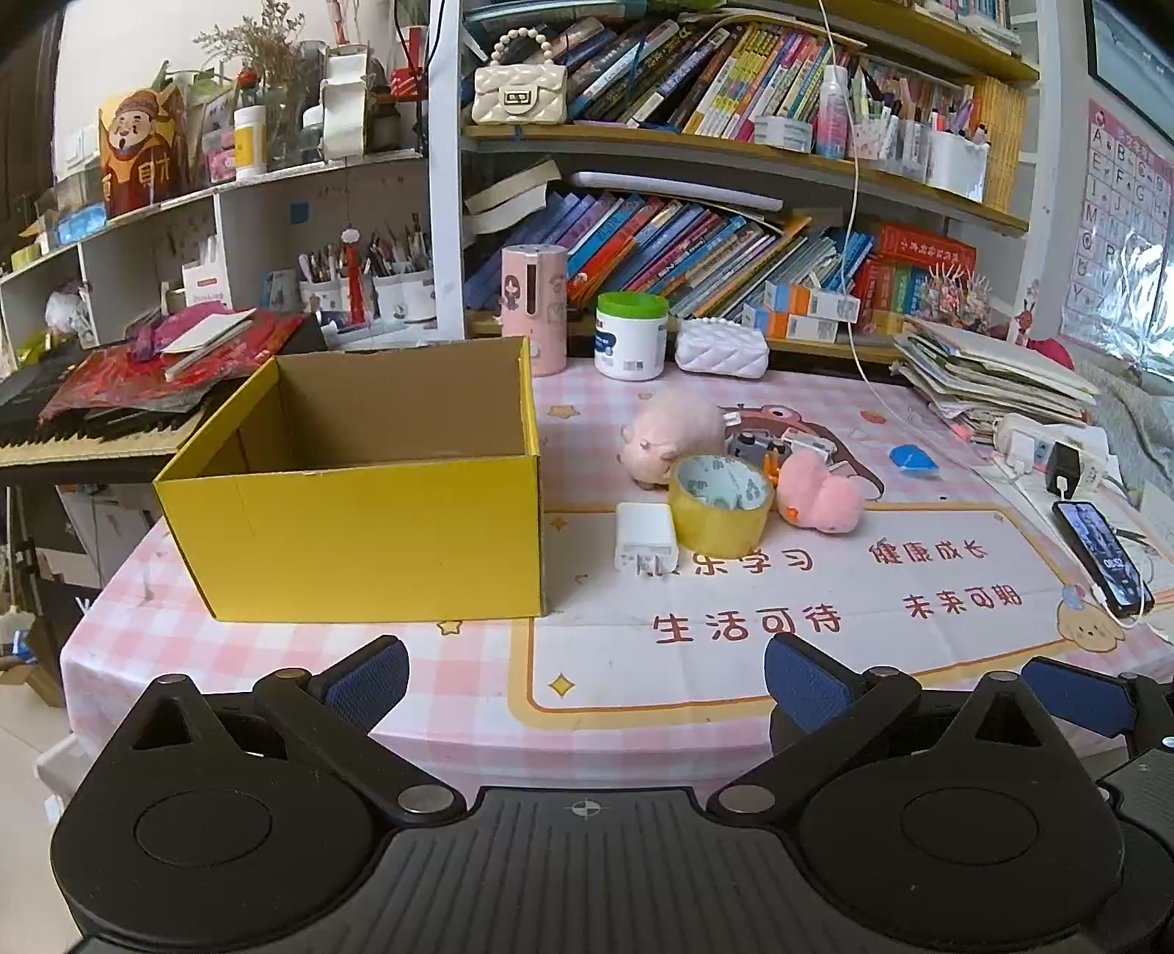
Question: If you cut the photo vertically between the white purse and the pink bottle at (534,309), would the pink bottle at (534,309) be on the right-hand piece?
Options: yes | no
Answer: no

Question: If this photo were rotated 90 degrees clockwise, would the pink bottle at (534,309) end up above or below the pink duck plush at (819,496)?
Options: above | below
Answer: above

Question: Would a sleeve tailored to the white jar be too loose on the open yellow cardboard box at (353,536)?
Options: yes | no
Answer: no

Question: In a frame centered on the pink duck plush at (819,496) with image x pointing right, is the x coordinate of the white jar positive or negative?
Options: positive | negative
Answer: negative

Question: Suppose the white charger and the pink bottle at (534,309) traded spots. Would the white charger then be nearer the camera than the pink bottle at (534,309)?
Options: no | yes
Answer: no

